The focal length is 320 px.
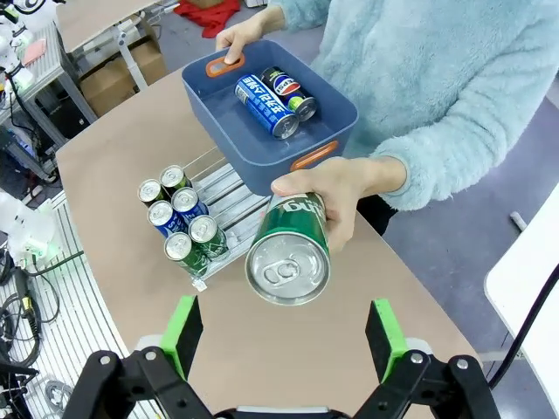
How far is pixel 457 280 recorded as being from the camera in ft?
4.836

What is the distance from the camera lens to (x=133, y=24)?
1945mm

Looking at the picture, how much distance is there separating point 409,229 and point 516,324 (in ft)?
3.514

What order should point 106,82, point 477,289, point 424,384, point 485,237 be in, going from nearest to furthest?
1. point 424,384
2. point 477,289
3. point 485,237
4. point 106,82

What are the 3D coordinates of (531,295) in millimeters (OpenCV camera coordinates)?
(634, 196, 586)

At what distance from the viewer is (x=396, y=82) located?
472 mm

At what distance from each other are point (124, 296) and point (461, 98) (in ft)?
2.537

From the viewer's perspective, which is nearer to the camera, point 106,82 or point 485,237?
point 485,237

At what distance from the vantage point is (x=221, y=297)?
63.1 cm

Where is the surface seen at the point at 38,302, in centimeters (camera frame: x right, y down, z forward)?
(-77.4, 27.5, 77.7)

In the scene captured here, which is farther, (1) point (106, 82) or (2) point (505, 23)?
(1) point (106, 82)

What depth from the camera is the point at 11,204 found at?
680 millimetres

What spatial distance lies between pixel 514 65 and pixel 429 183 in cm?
24.3

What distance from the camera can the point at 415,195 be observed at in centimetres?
37.3

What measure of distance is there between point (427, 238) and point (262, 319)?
1.291 m

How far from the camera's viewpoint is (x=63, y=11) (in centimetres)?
153.5

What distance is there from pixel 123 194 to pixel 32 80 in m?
1.339

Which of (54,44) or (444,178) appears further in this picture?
(54,44)

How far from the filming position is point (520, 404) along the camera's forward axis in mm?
1109

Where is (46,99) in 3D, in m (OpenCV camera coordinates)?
(-1.772, -0.898, 1.812)

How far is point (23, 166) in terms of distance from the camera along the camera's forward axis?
1.850 metres

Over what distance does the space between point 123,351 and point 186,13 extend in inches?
118.86

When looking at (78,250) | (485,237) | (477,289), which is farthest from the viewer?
(485,237)
